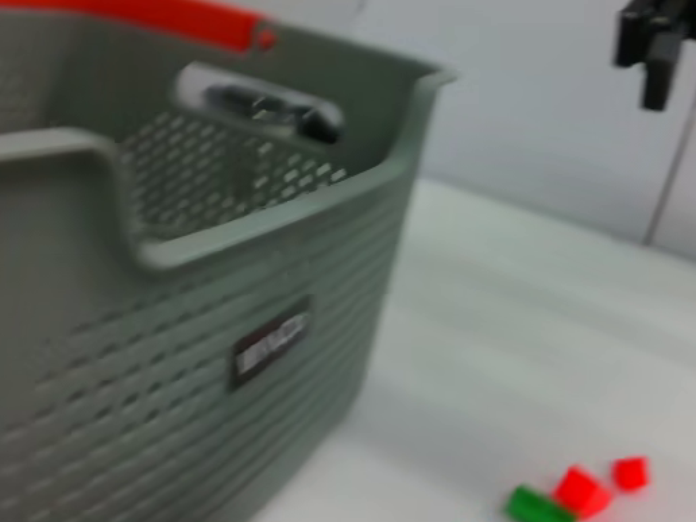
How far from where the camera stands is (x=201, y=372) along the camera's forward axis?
0.855 ft

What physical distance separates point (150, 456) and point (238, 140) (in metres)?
0.277

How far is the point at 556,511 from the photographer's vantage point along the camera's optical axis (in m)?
0.389

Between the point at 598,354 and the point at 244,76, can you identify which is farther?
the point at 598,354

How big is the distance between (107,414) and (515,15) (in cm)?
77.9

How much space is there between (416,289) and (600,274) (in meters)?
0.223

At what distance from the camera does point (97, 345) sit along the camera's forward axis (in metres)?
0.212

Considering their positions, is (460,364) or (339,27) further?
(339,27)

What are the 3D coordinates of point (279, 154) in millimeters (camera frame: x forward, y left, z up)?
(485, 40, 63)

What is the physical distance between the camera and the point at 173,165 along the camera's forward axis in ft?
1.677

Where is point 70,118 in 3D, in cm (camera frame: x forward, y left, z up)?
(50.5, 16.9, 8.7)

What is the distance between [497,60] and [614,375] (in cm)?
46.3

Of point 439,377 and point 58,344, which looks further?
point 439,377

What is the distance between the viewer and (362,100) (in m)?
0.451

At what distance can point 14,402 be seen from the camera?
0.631 feet

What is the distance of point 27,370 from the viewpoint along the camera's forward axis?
0.192 m

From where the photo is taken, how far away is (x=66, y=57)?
0.491 metres
